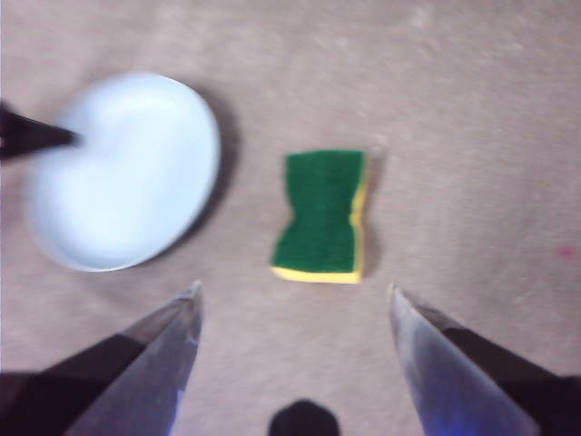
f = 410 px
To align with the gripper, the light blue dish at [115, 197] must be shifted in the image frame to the right.
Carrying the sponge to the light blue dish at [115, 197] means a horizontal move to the left in the frame.
